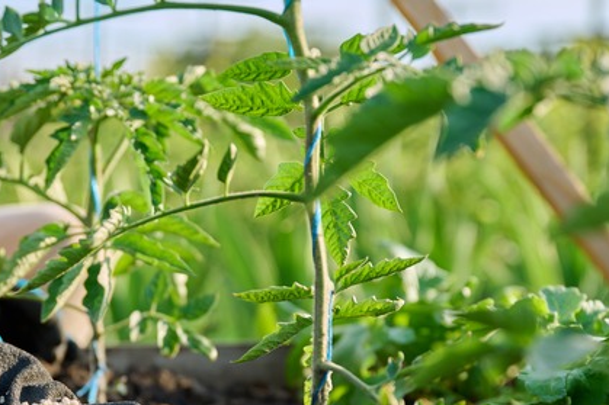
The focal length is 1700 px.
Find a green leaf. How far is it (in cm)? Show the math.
Location: (384, 122)
Edge pixels: (316, 187), (444, 76)
Size in the image = sqrt((444 - 316)^2 + (187 - 76)^2) = 169 px
Real size ≈ 8.7 cm
Depth = focal length * real size / size in the image = 1700 * 8.7 / 169 = 87.5 cm
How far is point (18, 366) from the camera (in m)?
1.256
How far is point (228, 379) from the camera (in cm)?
169.3
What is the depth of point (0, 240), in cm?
175.6
